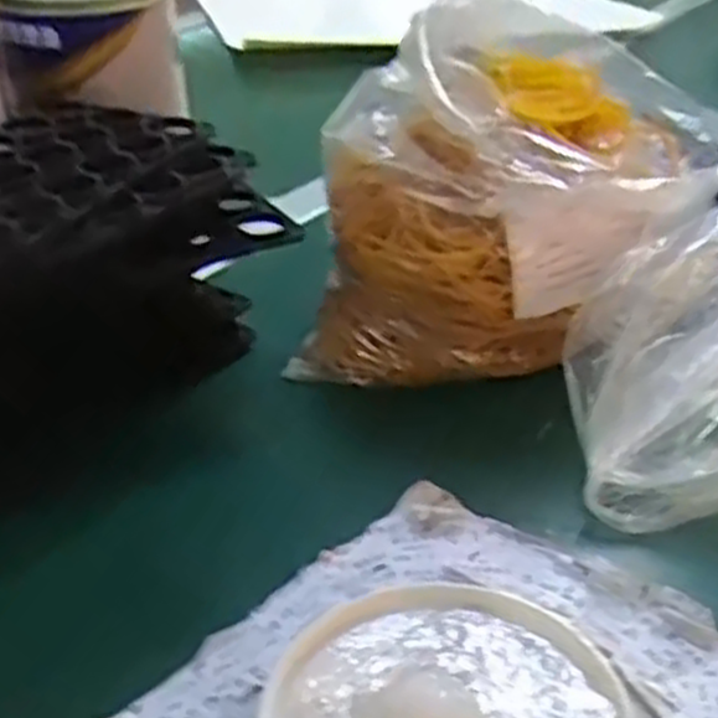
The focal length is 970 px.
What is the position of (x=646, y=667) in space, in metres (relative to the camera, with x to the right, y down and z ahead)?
(0.105, 0.112, 0.341)

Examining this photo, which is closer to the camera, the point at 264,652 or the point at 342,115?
the point at 264,652

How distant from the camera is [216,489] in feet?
1.55

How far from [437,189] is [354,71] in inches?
24.48

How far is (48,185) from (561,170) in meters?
0.22

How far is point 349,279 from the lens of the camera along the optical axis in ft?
1.68

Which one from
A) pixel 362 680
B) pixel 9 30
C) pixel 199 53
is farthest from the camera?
pixel 199 53

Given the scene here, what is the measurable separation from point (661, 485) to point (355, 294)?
0.608 ft

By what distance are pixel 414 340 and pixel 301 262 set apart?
0.09 metres

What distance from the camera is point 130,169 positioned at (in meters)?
0.44

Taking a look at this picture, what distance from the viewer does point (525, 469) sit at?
46.7 cm

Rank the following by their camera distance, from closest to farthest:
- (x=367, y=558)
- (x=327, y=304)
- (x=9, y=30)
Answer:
(x=367, y=558), (x=327, y=304), (x=9, y=30)

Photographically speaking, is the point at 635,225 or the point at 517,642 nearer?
the point at 517,642

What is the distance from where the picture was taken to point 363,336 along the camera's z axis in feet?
1.66

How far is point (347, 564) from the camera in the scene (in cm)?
38.9

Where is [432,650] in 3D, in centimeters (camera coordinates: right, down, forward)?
(2.6, 10.3, 33.5)

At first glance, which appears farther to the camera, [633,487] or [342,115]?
[342,115]

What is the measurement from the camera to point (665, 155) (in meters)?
0.51

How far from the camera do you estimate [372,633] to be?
34.3 cm

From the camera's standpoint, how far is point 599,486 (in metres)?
0.41

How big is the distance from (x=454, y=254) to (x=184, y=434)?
163 mm

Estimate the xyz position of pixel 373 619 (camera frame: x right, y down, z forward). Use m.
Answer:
(0.005, 0.096, 0.349)

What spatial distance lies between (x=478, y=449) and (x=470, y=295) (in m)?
0.08
